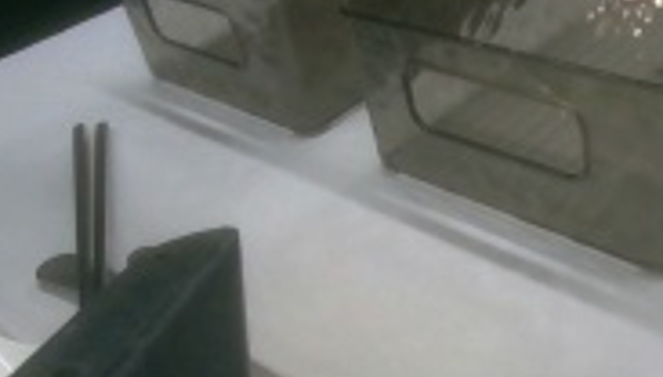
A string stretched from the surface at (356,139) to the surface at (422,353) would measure 14.6 centimeters.
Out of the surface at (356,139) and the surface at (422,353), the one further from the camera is the surface at (356,139).
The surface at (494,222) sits 31.0 centimeters from the camera.
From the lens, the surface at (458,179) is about 32.2 centimeters away.
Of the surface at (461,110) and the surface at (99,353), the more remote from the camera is the surface at (461,110).
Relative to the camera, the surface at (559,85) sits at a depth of 24.9 centimeters.
